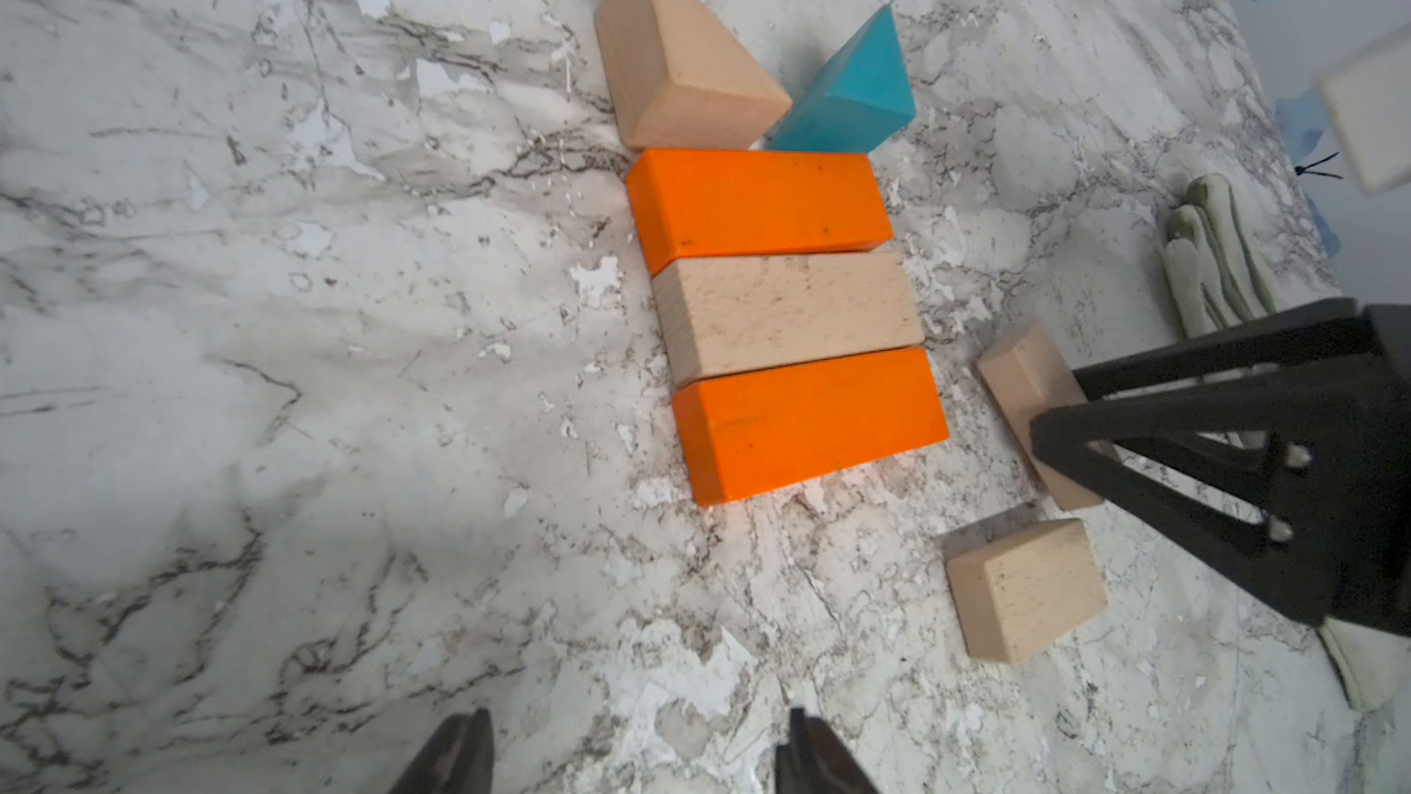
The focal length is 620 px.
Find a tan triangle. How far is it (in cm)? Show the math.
Pixel: (690, 90)
Edge pixels: (602, 3), (732, 148)
Apparent size = √((732 - 602)² + (148 - 3)²) = 195 px
Real size ≈ 5.3 cm
Distance = focal length · real size / apparent size = 620 · 5.3 / 195 = 16.9 cm
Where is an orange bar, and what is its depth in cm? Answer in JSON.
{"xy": [776, 427], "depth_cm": 16.0}
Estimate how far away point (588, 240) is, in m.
0.16
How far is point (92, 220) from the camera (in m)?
0.11
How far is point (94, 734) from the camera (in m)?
0.10
